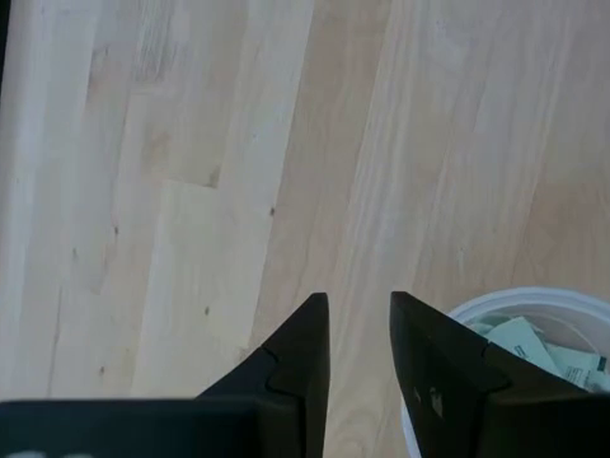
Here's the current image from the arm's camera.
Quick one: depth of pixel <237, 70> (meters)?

0.268 m

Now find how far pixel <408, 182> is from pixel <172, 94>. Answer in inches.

7.0 in

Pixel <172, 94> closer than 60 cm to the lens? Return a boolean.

true

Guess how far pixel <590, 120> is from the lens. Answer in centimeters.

18.6 cm

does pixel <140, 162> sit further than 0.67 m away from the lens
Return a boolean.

false

